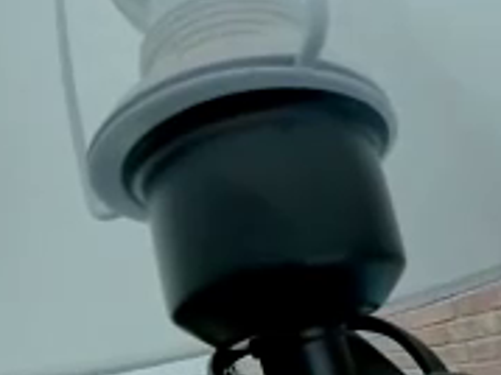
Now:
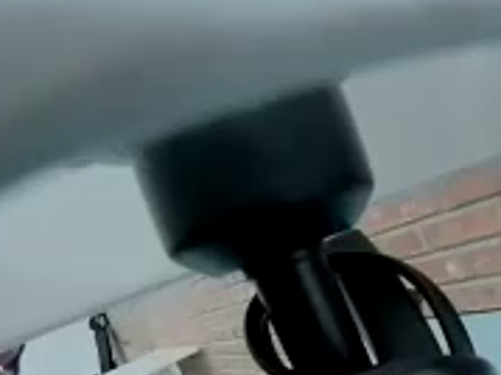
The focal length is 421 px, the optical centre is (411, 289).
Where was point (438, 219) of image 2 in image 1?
out of view
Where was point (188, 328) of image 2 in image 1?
out of view
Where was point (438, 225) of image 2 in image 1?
out of view
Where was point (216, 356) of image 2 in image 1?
out of view
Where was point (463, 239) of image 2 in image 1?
out of view
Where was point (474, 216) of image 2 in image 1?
out of view
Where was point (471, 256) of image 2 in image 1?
out of view
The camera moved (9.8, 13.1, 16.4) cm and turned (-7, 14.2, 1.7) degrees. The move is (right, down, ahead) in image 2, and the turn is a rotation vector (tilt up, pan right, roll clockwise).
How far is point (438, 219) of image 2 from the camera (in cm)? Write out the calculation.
Same point in image 1: out of view, so can't triangulate
Estimated depth ≈ 68.8 cm
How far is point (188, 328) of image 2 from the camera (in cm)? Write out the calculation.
Same point in image 1: out of view, so can't triangulate
Estimated depth ≈ 166.2 cm
